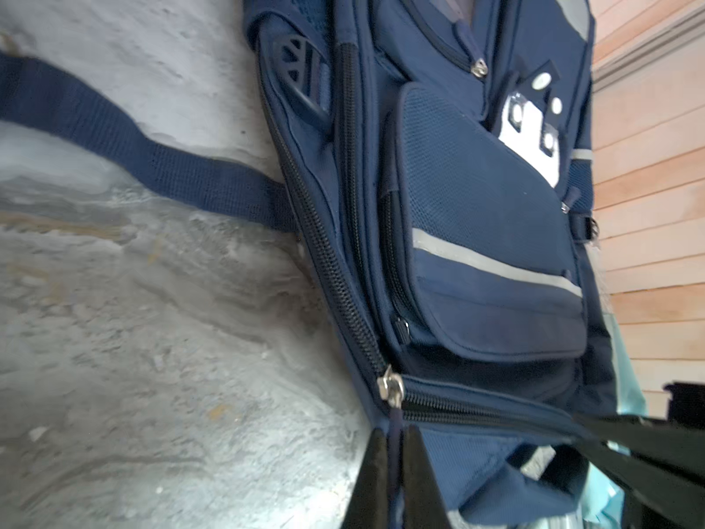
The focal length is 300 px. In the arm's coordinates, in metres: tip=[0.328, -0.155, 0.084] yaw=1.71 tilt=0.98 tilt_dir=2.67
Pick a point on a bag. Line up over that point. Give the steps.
Bag: at (429, 103)
Spot straight below the gripper: (295, 415)
Error right in the picture ≈ 0.035 m
Error up in the picture ≈ 0.152 m
Picture right, in the arm's axes = (cos(yaw), sin(yaw)) = (cos(1.71), sin(1.71)) = (-0.139, 0.990)
Picture up, in the arm's axes = (-sin(yaw), cos(yaw)) = (-0.990, -0.139)
Move = error right * picture right + error up * picture up = 0.035 * (-0.139, 0.990) + 0.152 * (-0.990, -0.139) = (-0.155, 0.014) m
Goal = tip + move = (0.328, -0.155) + (-0.155, 0.014) = (0.173, -0.141) m
Distance to move = sqrt((-0.155)^2 + 0.014^2) = 0.156 m
Lined up before the move (within 0.02 m)? 0.156 >= 0.02, so no
